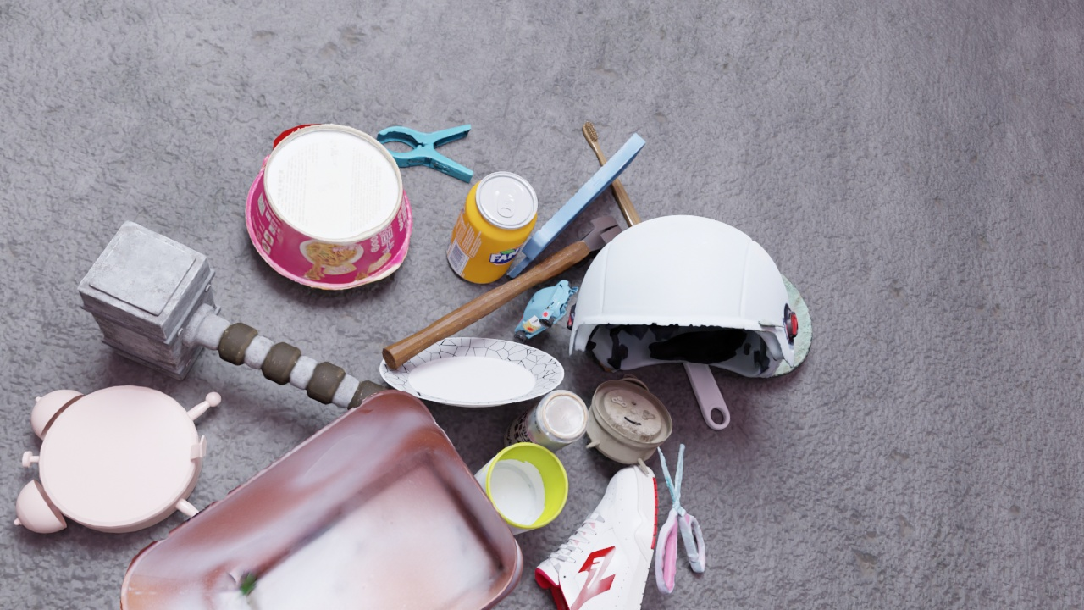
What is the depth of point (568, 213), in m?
0.920
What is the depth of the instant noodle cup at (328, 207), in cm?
82.2
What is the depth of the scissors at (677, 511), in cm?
83.5
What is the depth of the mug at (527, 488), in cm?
79.5
